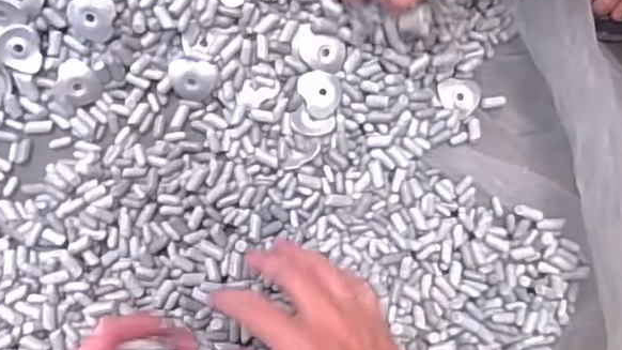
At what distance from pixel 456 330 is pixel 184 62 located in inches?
11.57

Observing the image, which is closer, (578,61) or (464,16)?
(578,61)

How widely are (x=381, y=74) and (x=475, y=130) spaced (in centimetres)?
9.1

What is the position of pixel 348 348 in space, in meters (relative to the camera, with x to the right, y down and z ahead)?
(0.020, 0.092, 0.350)

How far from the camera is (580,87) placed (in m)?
0.48

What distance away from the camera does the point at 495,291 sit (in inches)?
20.24

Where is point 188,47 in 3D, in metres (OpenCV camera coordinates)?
(-0.095, -0.098, 0.508)

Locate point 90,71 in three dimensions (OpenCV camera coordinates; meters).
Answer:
(-0.169, -0.079, 0.503)

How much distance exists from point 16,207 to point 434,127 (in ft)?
1.09

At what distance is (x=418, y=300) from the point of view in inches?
20.00

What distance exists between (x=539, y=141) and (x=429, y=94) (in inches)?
3.85

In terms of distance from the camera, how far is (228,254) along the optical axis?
1.654 ft

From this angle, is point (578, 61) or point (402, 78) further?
point (402, 78)

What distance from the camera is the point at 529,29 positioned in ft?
1.66

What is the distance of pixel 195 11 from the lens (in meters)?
0.49

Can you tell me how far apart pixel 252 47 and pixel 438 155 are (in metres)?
0.17

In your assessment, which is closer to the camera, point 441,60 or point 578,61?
point 578,61

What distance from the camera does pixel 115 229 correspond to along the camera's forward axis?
0.50 meters

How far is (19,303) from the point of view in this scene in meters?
0.48

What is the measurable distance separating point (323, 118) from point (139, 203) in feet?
0.52

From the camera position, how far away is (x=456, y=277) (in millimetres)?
512
